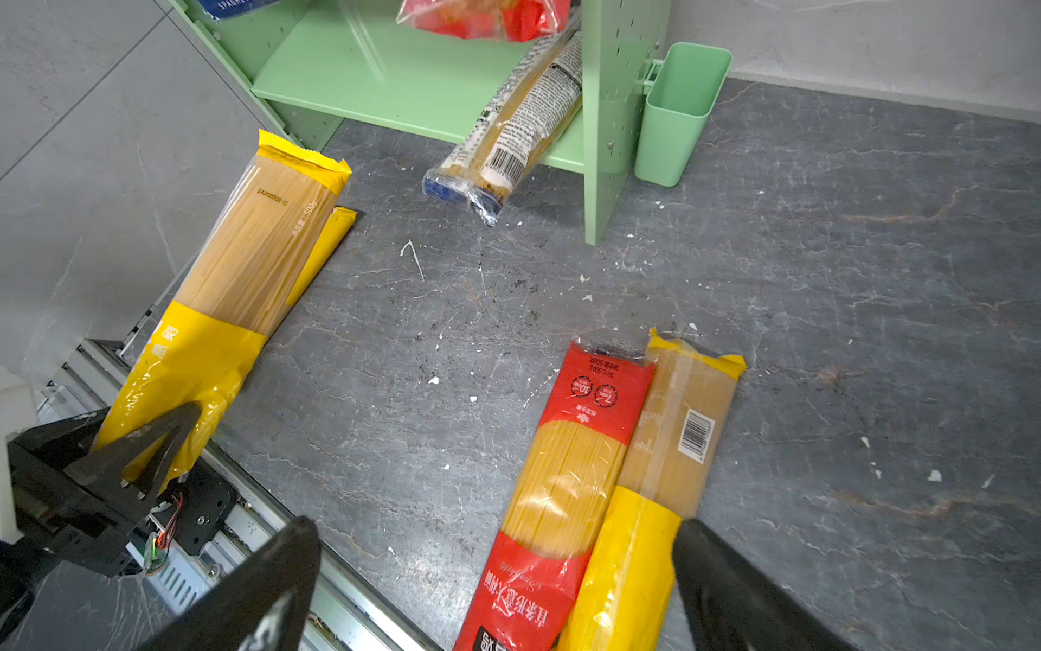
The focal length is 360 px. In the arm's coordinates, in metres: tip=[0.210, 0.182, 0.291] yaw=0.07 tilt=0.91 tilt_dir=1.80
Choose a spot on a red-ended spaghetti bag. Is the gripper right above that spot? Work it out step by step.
Red-ended spaghetti bag: at (569, 479)
Where the gripper would land: (559, 514)
Error right in the picture ≈ 0.011 m
Error up in the picture ≈ 0.026 m
Picture right, in the arm's axes = (cos(yaw), sin(yaw)) = (cos(0.07), sin(0.07)) = (0.998, 0.070)
Picture up, in the arm's axes = (-sin(yaw), cos(yaw)) = (-0.070, 0.998)
Move = error right · picture right + error up · picture up = 0.011 · (0.998, 0.070) + 0.026 · (-0.070, 0.998) = (0.009, 0.027) m
Target = tip + move = (0.210, 0.182) + (0.009, 0.027) = (0.219, 0.209) m
Length of the move = √(0.009² + 0.027²) = 0.028 m
Lined up (within 0.02 m)? 0.028 ≥ 0.02, so no
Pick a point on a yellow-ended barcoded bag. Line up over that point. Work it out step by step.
Yellow-ended barcoded bag: at (676, 451)
Where the gripper would land: (559, 514)
Error right in the picture ≈ 0.104 m
Error up in the picture ≈ 0.047 m
Picture right, in the arm's axes = (cos(yaw), sin(yaw)) = (cos(0.07), sin(0.07)) = (0.998, 0.070)
Picture up, in the arm's axes = (-sin(yaw), cos(yaw)) = (-0.070, 0.998)
Move = error right · picture right + error up · picture up = 0.104 · (0.998, 0.070) + 0.047 · (-0.070, 0.998) = (0.101, 0.054) m
Target = tip + move = (0.210, 0.182) + (0.101, 0.054) = (0.311, 0.236) m
Length of the move = √(0.101² + 0.054²) = 0.115 m
Lined up before the move (within 0.02 m)? 0.115 ≥ 0.02, so no
